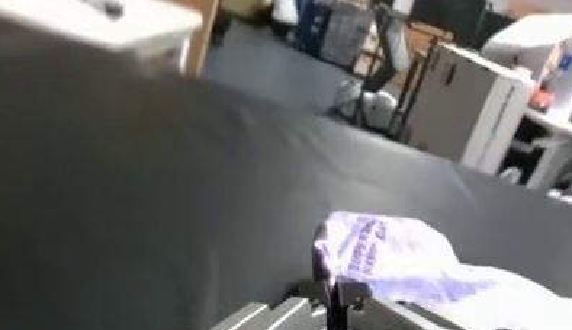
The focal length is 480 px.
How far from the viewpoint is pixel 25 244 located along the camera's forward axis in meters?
0.245

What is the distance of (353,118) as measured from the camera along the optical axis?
3.583m

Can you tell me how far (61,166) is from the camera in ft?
1.067

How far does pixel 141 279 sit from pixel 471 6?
2113 mm

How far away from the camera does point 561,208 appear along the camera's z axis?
1.882 ft

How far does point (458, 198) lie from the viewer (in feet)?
1.627

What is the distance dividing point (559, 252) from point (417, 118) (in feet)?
4.742

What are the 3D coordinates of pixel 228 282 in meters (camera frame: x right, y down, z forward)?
(-0.031, 0.065, 0.265)

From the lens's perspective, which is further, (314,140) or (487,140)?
(487,140)

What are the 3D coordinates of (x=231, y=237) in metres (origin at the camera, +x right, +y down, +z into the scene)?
(-0.034, 0.046, 0.307)

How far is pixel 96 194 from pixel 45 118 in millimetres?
116

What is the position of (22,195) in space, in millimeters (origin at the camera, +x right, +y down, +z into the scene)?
(-152, 18, 284)

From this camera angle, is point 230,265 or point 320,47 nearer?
point 230,265

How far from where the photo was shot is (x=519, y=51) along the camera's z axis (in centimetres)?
245.2

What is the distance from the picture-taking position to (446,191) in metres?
0.504

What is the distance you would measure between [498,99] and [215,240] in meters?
1.146

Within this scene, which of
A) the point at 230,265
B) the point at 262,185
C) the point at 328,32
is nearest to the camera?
the point at 230,265

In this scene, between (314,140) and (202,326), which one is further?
(314,140)

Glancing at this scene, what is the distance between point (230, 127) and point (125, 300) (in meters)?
0.276

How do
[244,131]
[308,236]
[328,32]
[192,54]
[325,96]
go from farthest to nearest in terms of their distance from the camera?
[328,32] > [325,96] > [192,54] > [244,131] > [308,236]

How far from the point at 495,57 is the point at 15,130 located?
2.773 meters

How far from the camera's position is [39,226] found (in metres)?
0.263

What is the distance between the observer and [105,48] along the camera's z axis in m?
0.601
